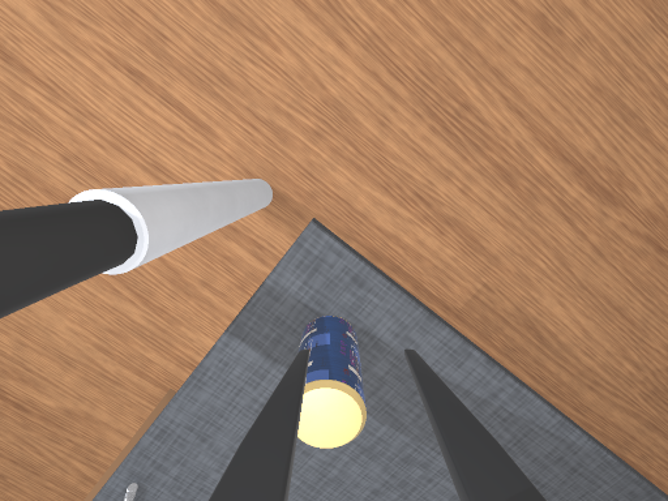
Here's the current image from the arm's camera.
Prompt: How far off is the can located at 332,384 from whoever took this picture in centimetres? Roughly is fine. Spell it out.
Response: Twenty-four centimetres

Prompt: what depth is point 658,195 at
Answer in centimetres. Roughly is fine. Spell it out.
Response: Ninety-three centimetres

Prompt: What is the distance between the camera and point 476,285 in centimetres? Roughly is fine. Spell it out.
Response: One hundred centimetres

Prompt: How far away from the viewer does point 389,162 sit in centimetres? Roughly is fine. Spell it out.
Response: Ninety-one centimetres

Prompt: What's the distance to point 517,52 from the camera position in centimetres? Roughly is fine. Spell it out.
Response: Eighty-four centimetres

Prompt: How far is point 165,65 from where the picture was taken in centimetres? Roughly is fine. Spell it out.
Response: Eighty-five centimetres

